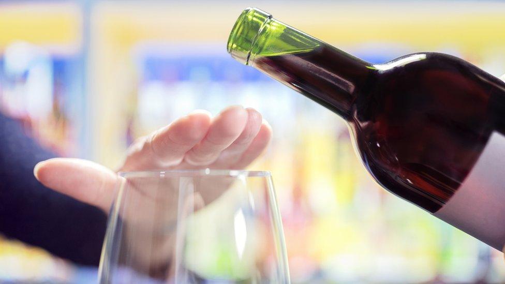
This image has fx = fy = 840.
The distance between the camera and the wine glass near (194, 229) comes out to 14.2 inches.
Between the spot at pixel (201, 127) and the wine glass near (194, 229), the distance is 4.7 inches.
Ranking the spot at pixel (454, 158) and the spot at pixel (129, 241) by depth, the farther comes out as the spot at pixel (454, 158).
The spot at pixel (147, 203) and the spot at pixel (201, 127) differ in depth, and the closer of them is the spot at pixel (147, 203).
Measured point to point, the spot at pixel (147, 203) and the spot at pixel (454, 158) are 6.5 inches apart.
